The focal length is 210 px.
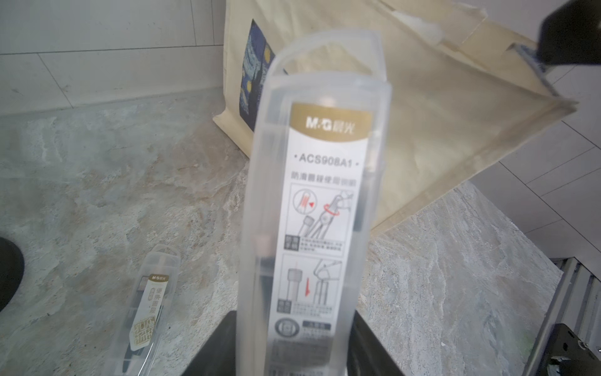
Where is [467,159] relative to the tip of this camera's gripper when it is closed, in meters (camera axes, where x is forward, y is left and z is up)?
(0.066, -0.135, 0.078)

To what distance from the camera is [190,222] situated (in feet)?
1.01

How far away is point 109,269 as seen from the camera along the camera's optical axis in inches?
10.12

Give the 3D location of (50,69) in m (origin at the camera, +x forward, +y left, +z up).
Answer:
(0.350, 0.402, 0.202)

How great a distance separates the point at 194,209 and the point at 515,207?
2.425 ft

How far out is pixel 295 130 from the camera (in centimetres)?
7.2

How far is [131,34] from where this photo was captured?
36.5 centimetres

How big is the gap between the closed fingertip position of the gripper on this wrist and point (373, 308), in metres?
0.27

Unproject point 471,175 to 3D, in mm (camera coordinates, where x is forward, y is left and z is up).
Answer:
(163, -140, 16)

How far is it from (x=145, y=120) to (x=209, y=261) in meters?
0.28

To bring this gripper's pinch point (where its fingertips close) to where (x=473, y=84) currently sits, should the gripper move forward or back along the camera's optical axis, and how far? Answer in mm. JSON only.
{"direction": "forward", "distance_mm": 36}

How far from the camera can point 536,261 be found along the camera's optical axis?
17.56 inches

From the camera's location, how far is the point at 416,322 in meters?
0.32

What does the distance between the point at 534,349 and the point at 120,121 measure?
0.78m

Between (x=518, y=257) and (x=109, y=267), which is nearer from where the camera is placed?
(x=109, y=267)

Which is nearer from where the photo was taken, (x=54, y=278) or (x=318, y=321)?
(x=318, y=321)

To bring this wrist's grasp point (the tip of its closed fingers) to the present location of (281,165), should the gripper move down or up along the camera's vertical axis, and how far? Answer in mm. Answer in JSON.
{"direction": "up", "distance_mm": 61}

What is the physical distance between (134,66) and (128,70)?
0.01m

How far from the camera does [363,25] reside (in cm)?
15.1

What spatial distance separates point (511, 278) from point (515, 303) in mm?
48

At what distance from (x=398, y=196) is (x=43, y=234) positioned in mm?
423

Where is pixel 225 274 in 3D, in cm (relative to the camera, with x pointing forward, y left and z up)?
(28.5, 9.0, -9.8)

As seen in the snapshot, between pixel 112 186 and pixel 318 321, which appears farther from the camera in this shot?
pixel 112 186

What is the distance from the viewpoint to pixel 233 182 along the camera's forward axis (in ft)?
1.18

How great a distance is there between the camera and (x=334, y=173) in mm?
70

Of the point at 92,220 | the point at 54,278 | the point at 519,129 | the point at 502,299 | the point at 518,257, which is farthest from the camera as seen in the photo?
the point at 518,257

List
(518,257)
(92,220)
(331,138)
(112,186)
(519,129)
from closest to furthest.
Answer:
(331,138) < (519,129) < (92,220) < (112,186) < (518,257)
